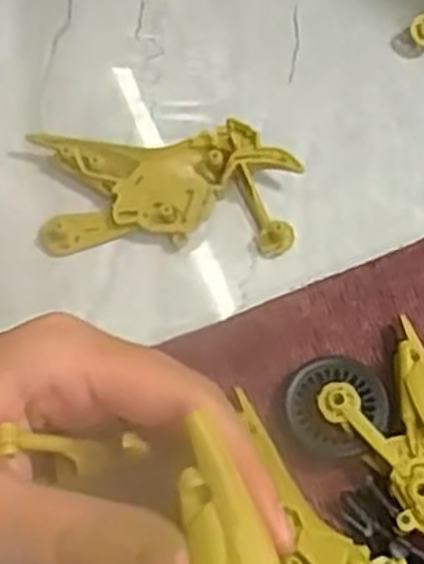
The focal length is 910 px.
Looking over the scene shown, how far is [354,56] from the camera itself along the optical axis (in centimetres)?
39.3

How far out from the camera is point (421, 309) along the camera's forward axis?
0.341 meters

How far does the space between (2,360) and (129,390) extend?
33 mm

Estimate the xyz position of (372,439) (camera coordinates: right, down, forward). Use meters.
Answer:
(0.055, 0.054, 0.309)

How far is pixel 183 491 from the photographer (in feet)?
0.650

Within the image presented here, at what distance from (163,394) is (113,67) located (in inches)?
8.20

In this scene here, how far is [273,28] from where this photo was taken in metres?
0.395

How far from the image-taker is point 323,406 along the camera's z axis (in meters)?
0.313

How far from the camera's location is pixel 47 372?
8.68 inches

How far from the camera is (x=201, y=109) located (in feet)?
1.252

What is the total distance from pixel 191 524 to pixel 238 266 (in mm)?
169

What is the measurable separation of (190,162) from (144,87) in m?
0.048

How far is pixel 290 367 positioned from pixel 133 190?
0.094 metres

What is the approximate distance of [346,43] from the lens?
0.395 m

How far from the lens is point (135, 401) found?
21.9cm

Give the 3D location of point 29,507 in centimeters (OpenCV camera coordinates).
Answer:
(-4.1, 5.0, 20.7)

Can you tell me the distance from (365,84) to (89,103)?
0.118 meters

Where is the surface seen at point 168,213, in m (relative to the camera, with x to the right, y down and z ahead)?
(-0.017, -0.027, 0.354)
